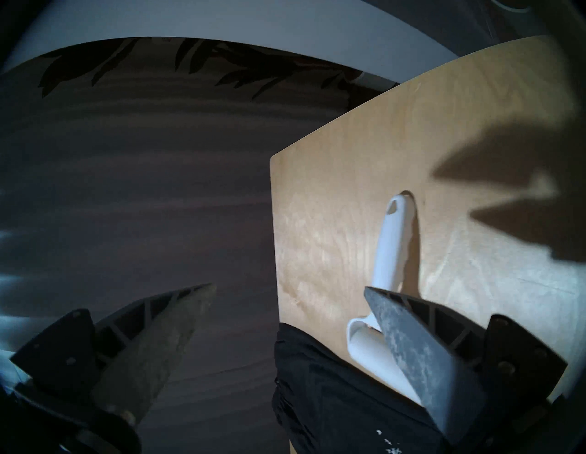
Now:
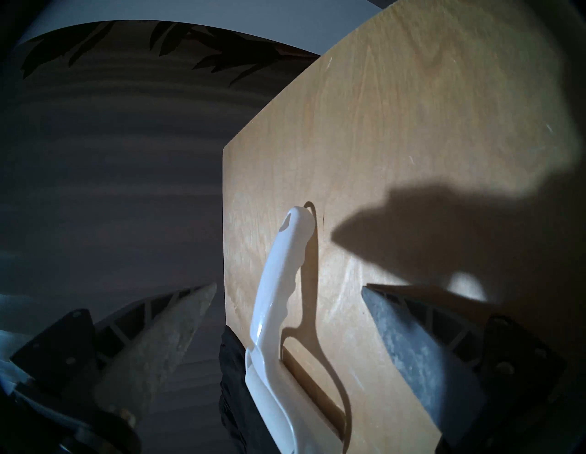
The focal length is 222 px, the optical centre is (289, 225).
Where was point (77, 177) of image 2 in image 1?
[111, 195]
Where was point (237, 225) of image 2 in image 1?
[299, 225]
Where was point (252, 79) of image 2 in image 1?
[272, 92]
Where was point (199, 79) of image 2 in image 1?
[222, 95]
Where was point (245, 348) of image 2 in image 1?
[313, 338]
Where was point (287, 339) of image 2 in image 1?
hidden
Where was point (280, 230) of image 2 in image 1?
[388, 213]
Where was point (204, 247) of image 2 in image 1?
[237, 254]
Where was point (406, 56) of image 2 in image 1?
[486, 90]
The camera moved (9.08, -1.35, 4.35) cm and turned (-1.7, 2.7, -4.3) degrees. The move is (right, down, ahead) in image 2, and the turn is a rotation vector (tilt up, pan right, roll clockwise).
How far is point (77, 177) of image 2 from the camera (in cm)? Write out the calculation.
In image 1: (111, 195)
Lens distortion: too large to triangulate
Estimated depth ≈ 79.7 cm
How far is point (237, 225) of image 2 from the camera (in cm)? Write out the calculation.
In image 1: (299, 225)
Lens distortion: small
Corrected for the turn = (299, 225) rotated by (1.7, -2.7, 4.3) degrees = (289, 219)
Disparity in x = 289 - 237 = 52 px
Pixels from centre = 289 - 289 = 0 px
Depth = (focal length × move right - pixels from centre × move ahead) / disparity = (222 × 9.08 - 0 × 4.35) / 52 = (2015.76 - 0) / 52 = 2015.76 / 52 = 38.8 cm
